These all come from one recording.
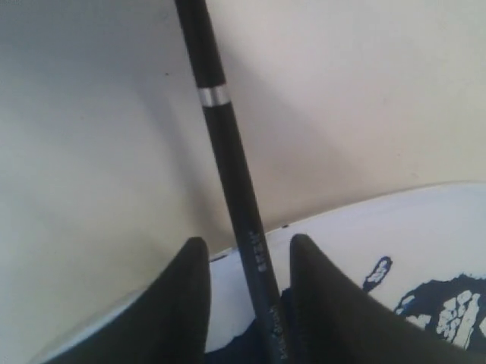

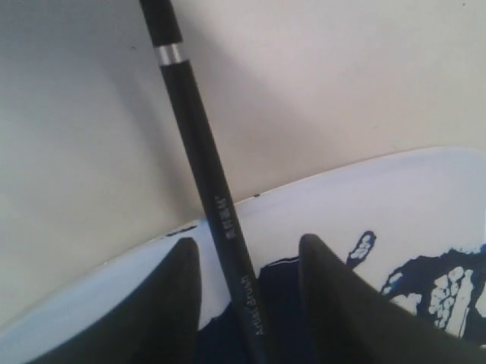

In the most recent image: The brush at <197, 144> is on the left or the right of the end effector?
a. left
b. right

a.

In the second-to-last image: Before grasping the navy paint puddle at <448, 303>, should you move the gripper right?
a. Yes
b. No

a.

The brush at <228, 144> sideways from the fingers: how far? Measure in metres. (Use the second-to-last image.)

0.006m left.

